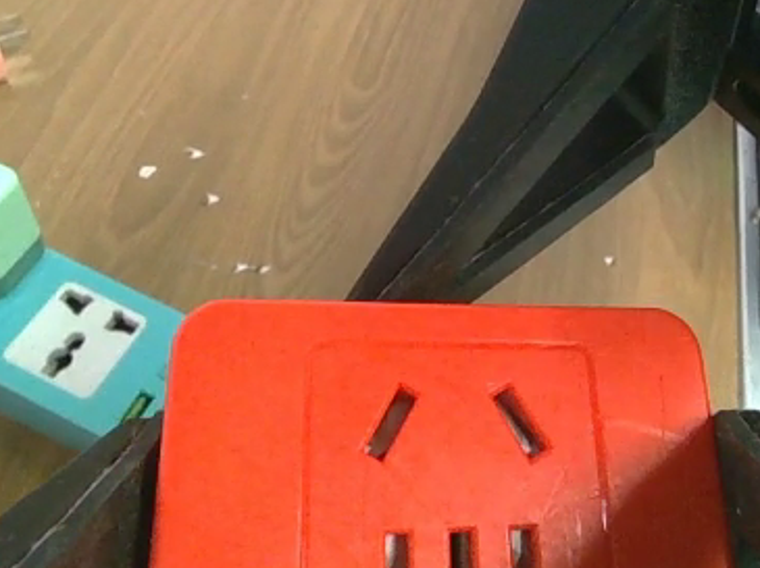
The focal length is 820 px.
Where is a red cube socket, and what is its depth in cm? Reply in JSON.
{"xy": [398, 483], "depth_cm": 8.1}
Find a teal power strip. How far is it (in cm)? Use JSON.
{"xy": [61, 348], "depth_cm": 27.0}
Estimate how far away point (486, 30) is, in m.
0.460
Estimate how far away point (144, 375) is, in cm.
26.9
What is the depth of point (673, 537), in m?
0.083
